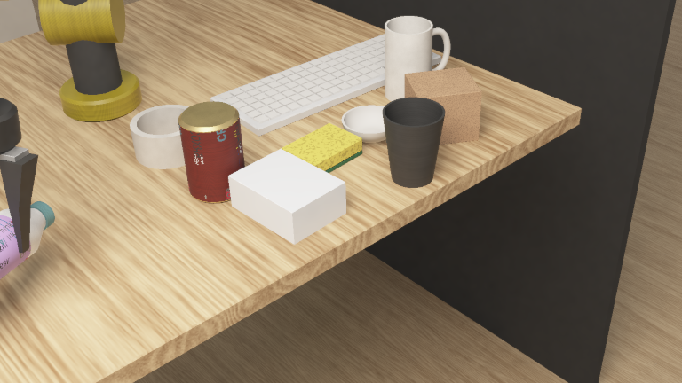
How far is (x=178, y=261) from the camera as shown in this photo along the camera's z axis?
95.4cm

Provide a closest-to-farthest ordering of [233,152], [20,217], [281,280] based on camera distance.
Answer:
1. [20,217]
2. [281,280]
3. [233,152]

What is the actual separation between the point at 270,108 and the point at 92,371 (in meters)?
0.520

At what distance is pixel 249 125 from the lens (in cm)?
119.2

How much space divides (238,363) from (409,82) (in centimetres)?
92.8

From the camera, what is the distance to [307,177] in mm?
1007

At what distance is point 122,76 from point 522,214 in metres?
0.827

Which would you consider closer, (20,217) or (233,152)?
(20,217)

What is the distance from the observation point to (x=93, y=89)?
1227 millimetres

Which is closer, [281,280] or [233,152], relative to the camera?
[281,280]

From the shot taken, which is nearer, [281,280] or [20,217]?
[20,217]

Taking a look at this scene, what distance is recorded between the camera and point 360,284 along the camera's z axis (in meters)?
2.049

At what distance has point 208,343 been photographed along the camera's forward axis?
189.3 cm

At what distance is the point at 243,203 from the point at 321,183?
10.1 cm

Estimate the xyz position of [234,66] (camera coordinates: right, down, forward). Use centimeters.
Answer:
(-17.5, -20.6, 137.9)

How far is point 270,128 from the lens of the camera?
119.0 centimetres

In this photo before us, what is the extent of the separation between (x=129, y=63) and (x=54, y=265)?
0.540 metres

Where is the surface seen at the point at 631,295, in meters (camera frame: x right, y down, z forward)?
(0.687, 0.246, 1.986)

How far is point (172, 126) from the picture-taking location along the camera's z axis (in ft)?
3.876

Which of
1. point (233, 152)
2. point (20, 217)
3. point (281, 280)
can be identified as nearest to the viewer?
point (20, 217)

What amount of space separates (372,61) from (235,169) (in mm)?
399

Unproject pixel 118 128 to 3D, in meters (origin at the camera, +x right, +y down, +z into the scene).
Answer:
(-0.324, -0.091, 1.217)

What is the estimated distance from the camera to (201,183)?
1031 mm
